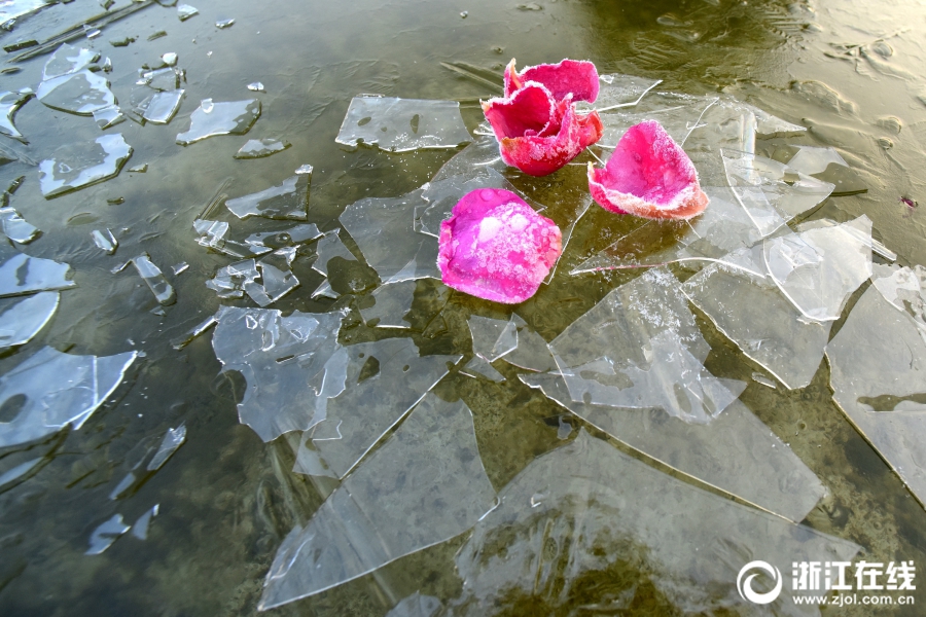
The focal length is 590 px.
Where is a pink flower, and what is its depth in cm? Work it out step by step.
Position in the image: (648, 177)
Opposite edges: (590, 162), (707, 196)
Size in the image = √((707 - 590)² + (196 - 162)²) = 122 px
Actual size ≈ 5.4 cm
Distance from the camera = focal length · actual size / size in the image = 590 · 5.4 / 122 = 26.1 cm
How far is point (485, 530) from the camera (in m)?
0.20
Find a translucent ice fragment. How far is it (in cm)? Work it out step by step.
Position in the image: (706, 449)
Opposite edges: (519, 375), (823, 493)
Size in the image = √((823 - 519)² + (493 - 375)²) = 326 px
Actual size ≈ 11.6 cm
Distance from the camera = focal length · actual size / size in the image = 590 · 11.6 / 326 = 21.0 cm
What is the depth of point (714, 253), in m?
0.26
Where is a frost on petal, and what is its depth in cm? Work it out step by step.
Position in the image: (497, 247)
Opposite edges: (440, 237), (558, 257)
Size in the image = √((558 - 440)² + (257 - 237)²) = 120 px
Actual size ≈ 5.0 cm
Distance from the camera = focal length · actual size / size in the image = 590 · 5.0 / 120 = 24.6 cm
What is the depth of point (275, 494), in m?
0.21
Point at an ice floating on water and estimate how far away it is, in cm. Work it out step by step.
Position in the image: (392, 513)
Opposite edges: (258, 608), (474, 437)
Size in the image = √((474 - 258)² + (608 - 437)²) = 275 px
Actual size ≈ 9.5 cm
Distance from the camera = focal length · actual size / size in the image = 590 · 9.5 / 275 = 20.4 cm
